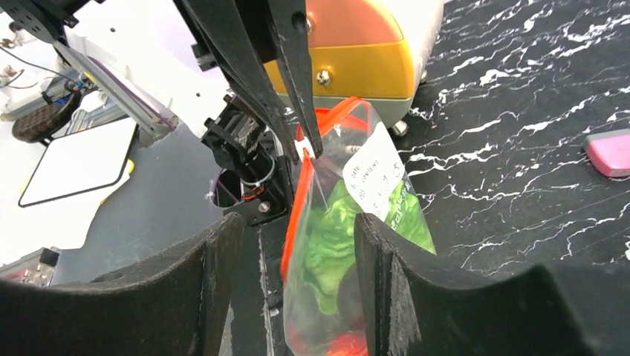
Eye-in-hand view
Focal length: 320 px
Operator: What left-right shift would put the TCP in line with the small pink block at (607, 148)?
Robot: Right 344 mm
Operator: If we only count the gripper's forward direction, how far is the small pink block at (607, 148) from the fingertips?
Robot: 172 mm
